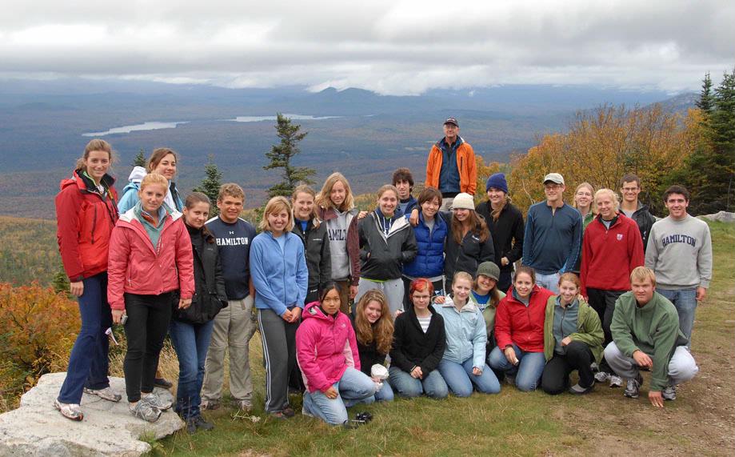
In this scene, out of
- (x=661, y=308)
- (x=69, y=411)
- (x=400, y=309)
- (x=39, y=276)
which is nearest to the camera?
(x=69, y=411)

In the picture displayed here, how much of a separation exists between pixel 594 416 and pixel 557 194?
2610 millimetres

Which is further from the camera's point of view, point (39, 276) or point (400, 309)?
point (39, 276)

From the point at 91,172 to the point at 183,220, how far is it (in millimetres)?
891

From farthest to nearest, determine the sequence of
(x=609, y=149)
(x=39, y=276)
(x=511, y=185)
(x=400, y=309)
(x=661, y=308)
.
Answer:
1. (x=39, y=276)
2. (x=511, y=185)
3. (x=609, y=149)
4. (x=400, y=309)
5. (x=661, y=308)

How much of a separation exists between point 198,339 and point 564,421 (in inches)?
147

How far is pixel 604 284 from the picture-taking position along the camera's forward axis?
6375mm

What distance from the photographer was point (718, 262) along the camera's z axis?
44.5 feet

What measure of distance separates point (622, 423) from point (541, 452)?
1.11m

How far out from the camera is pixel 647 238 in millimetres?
6793

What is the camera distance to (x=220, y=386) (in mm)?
5953

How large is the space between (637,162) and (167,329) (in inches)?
1206

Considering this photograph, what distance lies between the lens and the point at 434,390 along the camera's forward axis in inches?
239

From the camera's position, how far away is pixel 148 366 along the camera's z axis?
508 centimetres

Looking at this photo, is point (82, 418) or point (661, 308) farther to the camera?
point (661, 308)

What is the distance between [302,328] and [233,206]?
1427mm

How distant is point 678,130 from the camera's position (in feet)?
127

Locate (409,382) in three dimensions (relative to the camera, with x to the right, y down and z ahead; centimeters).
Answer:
(48, 174, 611)

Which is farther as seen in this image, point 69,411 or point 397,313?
point 397,313

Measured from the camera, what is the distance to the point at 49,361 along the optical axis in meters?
19.9

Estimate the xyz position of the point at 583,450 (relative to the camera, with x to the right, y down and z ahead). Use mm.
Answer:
(1904, 1961, 4777)

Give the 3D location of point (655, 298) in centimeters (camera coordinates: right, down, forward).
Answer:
(305, 74, 573)

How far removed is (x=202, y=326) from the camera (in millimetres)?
5398
